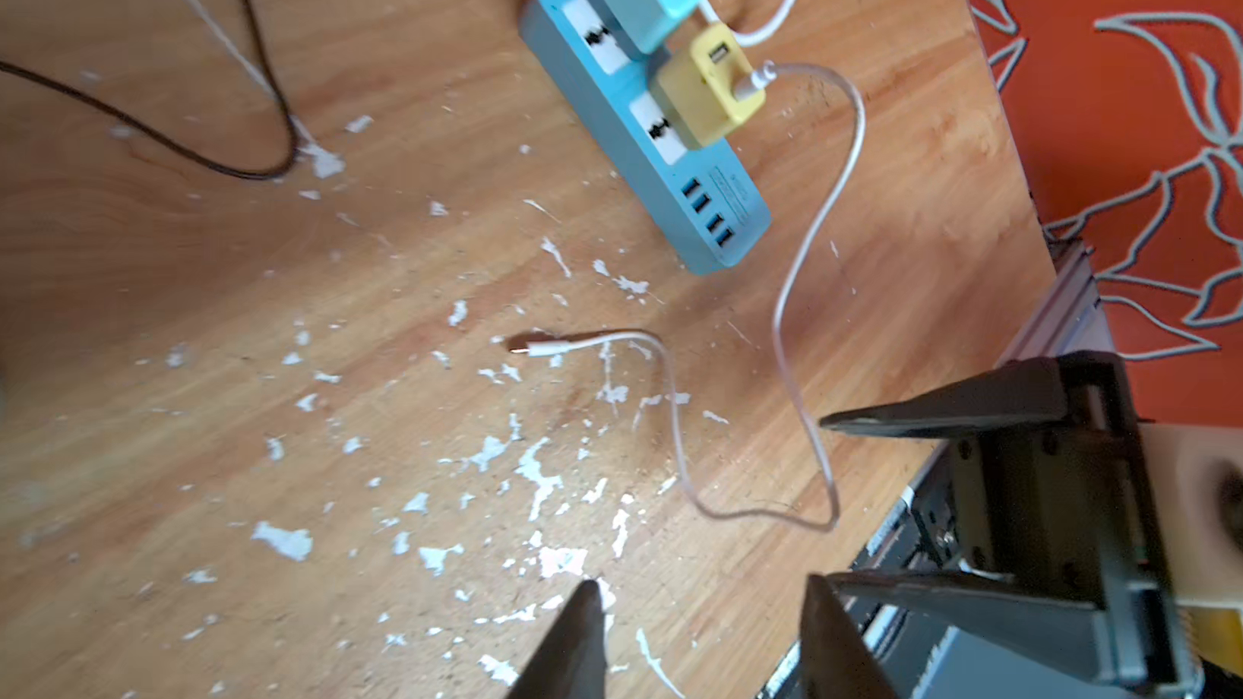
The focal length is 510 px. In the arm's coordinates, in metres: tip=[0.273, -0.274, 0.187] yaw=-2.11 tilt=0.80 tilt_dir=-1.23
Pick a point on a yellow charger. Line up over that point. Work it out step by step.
Yellow charger: at (695, 82)
Spot straight below the gripper: (494, 467)
Gap right in the image ~ 0.065 m
Gap up in the image ~ 0.164 m
Image right, in the arm's axes = (cos(yaw), sin(yaw)) = (cos(-2.11), sin(-2.11)) = (-0.513, -0.858)
Image up, in the arm's axes = (-sin(yaw), cos(yaw)) = (0.858, -0.513)
Move = gap right * image right + gap up * image up = 0.065 * (-0.513, -0.858) + 0.164 * (0.858, -0.513) = (0.107, -0.140) m
Target = tip + move = (0.273, -0.274) + (0.107, -0.140) = (0.380, -0.414) m
Length of the move = sqrt(0.107**2 + (-0.140)**2) = 0.176 m
Already lined up (within 0.02 m)? 0.176 >= 0.02, so no
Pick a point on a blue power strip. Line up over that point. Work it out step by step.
Blue power strip: at (695, 189)
Spot straight below the gripper: (494, 467)
Gap right in the image ~ 0.088 m
Gap up in the image ~ 0.131 m
Image right, in the arm's axes = (cos(yaw), sin(yaw)) = (cos(-2.11), sin(-2.11)) = (-0.513, -0.858)
Image up, in the arm's axes = (-sin(yaw), cos(yaw)) = (0.858, -0.513)
Move = gap right * image right + gap up * image up = 0.088 * (-0.513, -0.858) + 0.131 * (0.858, -0.513) = (0.067, -0.143) m
Target = tip + move = (0.273, -0.274) + (0.067, -0.143) = (0.340, -0.417) m
Length of the move = sqrt(0.067**2 + (-0.143)**2) = 0.158 m
Already lined up (within 0.02 m)? 0.158 >= 0.02, so no
